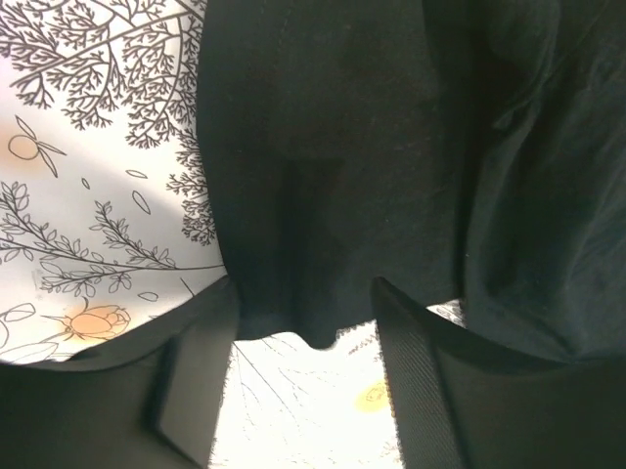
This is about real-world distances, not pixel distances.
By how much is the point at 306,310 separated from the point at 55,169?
0.106 m

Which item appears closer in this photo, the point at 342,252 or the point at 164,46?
the point at 164,46

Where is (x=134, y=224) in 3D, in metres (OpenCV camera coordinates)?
(-0.055, -0.004, 0.123)

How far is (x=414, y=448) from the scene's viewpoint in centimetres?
9.0

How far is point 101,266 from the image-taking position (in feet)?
0.417

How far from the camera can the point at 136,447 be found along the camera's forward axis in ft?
0.222

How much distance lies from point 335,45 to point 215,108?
1.54 inches

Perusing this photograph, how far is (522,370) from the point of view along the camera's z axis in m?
0.060

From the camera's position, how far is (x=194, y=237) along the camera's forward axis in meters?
0.134

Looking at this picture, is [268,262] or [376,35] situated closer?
[376,35]

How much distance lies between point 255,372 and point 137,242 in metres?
0.093

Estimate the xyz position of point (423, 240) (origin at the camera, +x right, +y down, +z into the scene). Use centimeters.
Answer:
(5.2, 0.1, 17.0)

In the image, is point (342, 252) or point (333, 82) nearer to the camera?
point (333, 82)

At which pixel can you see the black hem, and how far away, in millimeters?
(315,335), 183 millimeters

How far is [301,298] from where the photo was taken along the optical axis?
0.163m

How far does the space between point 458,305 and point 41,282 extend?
0.630ft

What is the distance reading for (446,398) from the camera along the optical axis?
69mm

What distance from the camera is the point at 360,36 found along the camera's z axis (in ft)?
0.361
